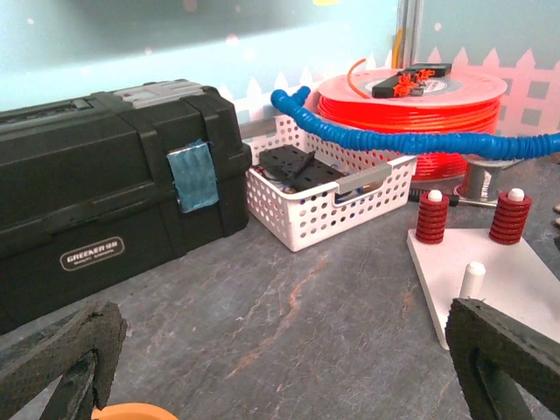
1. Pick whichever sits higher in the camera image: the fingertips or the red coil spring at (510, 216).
the red coil spring at (510, 216)
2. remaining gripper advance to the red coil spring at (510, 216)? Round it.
25 cm
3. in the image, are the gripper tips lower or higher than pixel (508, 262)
lower
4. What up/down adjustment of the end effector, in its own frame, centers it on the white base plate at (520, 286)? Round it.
down: 13 cm
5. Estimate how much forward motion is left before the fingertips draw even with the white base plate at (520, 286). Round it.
19 cm
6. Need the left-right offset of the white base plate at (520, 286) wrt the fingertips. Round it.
right: 22 cm
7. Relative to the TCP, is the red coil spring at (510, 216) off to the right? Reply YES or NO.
YES
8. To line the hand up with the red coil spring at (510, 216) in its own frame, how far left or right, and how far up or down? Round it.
right: 24 cm; down: 9 cm
